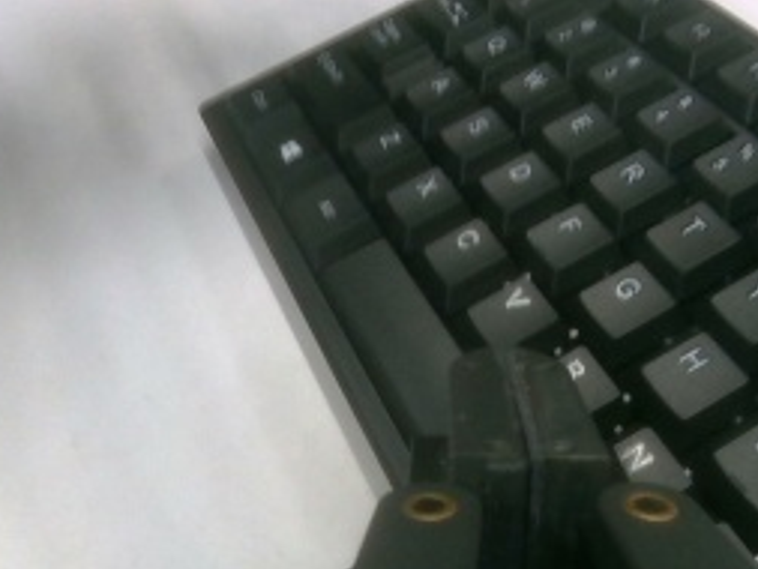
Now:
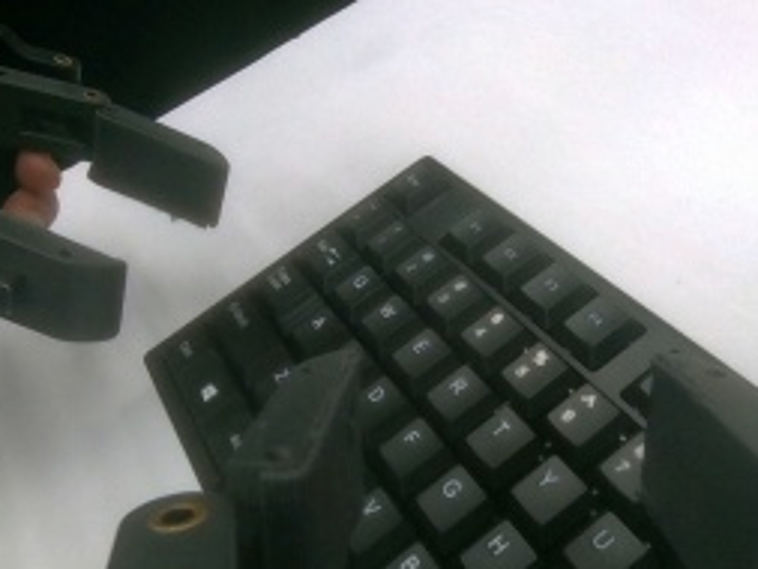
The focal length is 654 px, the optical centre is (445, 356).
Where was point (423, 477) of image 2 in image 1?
[589, 272]
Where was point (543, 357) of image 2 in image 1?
[747, 153]
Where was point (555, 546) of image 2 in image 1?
out of view
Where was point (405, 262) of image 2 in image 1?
[558, 27]
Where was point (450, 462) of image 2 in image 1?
[625, 258]
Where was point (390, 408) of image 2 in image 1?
[540, 189]
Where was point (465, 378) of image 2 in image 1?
[643, 165]
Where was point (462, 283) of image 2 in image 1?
[637, 58]
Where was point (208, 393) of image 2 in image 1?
[288, 151]
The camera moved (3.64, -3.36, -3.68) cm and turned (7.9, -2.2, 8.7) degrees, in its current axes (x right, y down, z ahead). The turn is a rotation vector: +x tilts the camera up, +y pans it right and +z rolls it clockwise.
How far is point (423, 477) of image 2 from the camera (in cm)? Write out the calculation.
In image 1: (589, 272)
Lens distortion: small
With the camera's turn undone = (589, 272) rotated by (-7.9, 2.2, -8.7) degrees = (606, 339)
Disparity in x = 606 - 423 = 183 px
Pixels from centre = 606 - 445 = 161 px
Depth = (focal length × move right - pixels from centre × move ahead) / disparity = (654 × 3.64 - 161 × (-3.68)) / 183 = (2380.56 - (-592.48)) / 183 = 2973.04 / 183 = 16.2 cm
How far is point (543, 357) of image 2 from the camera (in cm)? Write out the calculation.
In image 1: (747, 153)
Lens distortion: small
With the camera's turn undone = (747, 153) rotated by (-7.9, 2.2, -8.7) degrees = (739, 202)
Disparity in x = 739 - 543 = 196 px
Pixels from centre = 739 - 445 = 294 px
Depth = (focal length × move right - pixels from centre × move ahead) / disparity = (654 × 3.64 - 294 × (-3.68)) / 196 = (2380.56 - (-1081.92)) / 196 = 3462.48 / 196 = 17.7 cm
